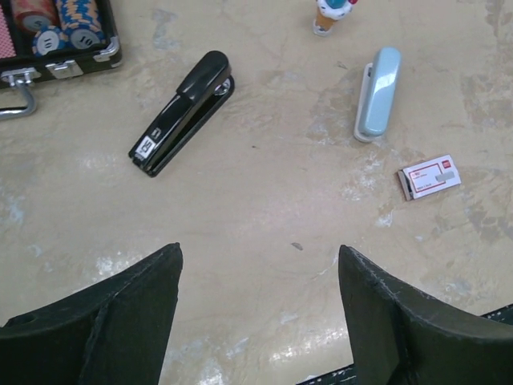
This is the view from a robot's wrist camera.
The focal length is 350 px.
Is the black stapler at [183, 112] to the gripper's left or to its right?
left
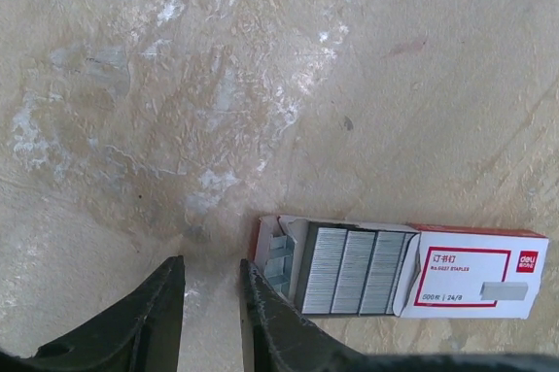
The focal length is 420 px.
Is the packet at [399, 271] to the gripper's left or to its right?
right
